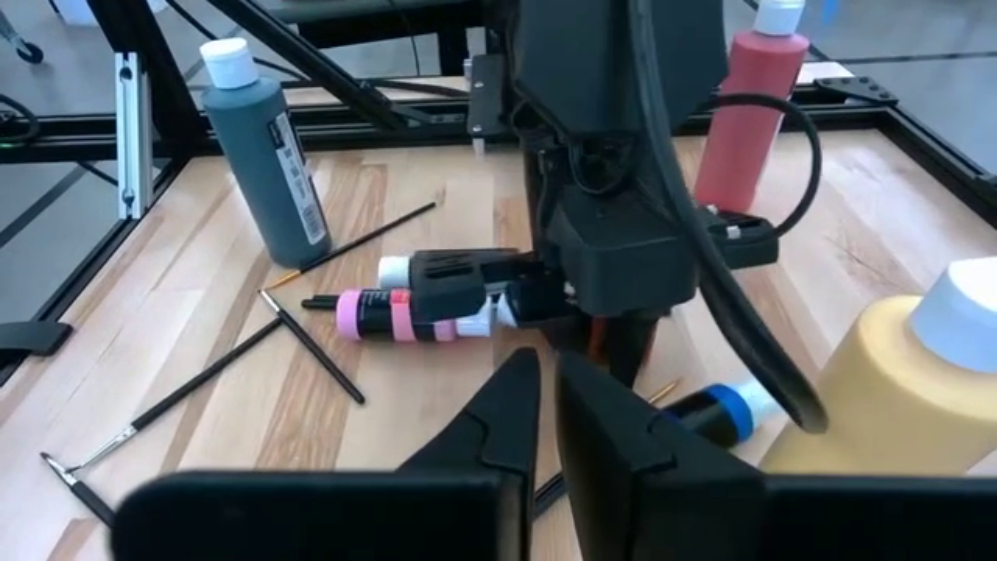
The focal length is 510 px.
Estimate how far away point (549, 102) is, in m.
0.154
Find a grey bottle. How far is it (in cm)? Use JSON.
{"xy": [243, 100], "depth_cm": 31.0}
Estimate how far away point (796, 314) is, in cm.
34.7
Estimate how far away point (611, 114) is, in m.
0.156
